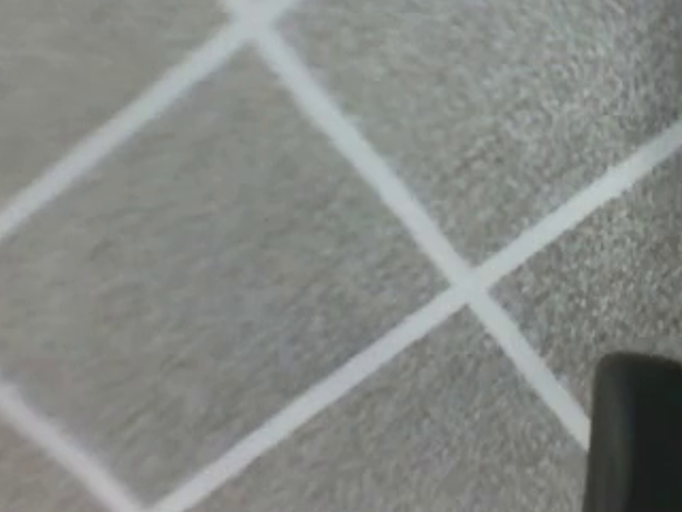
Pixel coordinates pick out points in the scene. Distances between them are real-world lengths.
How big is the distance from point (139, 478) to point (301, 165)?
42 millimetres

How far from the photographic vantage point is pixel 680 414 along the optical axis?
99 millimetres

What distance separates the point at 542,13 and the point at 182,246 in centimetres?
4.7

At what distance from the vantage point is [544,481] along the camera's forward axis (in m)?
0.147

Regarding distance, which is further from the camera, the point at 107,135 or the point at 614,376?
the point at 107,135

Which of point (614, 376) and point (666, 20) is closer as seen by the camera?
point (614, 376)

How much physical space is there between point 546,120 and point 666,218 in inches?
0.66

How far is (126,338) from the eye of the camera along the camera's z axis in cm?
14.6

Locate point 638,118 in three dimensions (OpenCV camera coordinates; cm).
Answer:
(3.2, -1.5, 13.7)

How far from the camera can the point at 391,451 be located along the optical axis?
0.485ft

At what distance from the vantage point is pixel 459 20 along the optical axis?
135mm

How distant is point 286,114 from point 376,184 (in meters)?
0.012

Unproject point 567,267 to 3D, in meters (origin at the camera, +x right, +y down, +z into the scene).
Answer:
(0.025, 0.001, 0.141)

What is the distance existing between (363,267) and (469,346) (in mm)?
15

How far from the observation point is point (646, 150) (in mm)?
137

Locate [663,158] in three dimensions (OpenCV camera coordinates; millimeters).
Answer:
(34, -10, 137)

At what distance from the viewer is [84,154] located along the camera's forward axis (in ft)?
0.465

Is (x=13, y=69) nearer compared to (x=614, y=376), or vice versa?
(x=614, y=376)

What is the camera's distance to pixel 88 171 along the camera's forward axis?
14.2cm

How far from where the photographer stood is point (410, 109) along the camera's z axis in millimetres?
138
